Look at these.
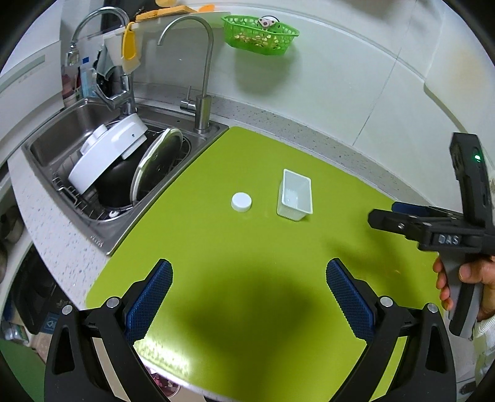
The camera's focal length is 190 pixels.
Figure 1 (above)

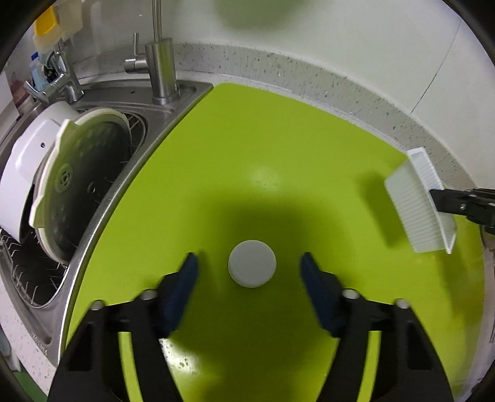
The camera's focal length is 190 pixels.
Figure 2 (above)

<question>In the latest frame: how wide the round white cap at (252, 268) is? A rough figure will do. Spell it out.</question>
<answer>three centimetres</answer>
